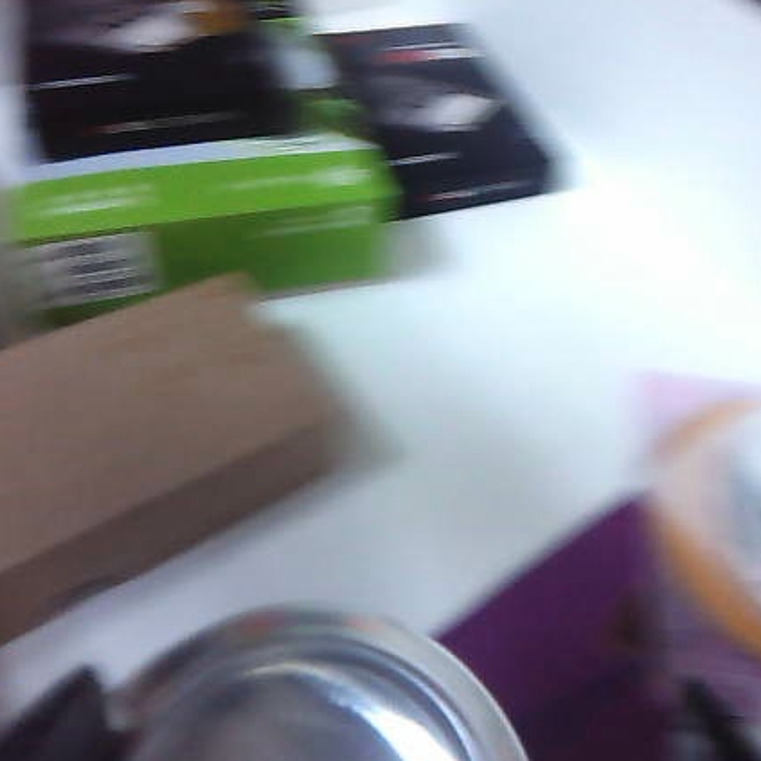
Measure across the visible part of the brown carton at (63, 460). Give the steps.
Physical span ≈ 8.5 cm
Endpoints: (6, 349), (124, 578)
Span in the image = √((124 - 6)² + (578 - 349)²) = 258 px
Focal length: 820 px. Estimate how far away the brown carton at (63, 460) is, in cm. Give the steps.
Depth = focal length · physical span / span in the image = 820 · 8.5 / 258 = 27.0 cm
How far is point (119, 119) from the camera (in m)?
0.334
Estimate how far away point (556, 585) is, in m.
0.274
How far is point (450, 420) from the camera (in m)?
0.315
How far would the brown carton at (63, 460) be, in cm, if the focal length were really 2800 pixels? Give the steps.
Depth = focal length · physical span / span in the image = 2800 · 8.5 / 258 = 92.2 cm
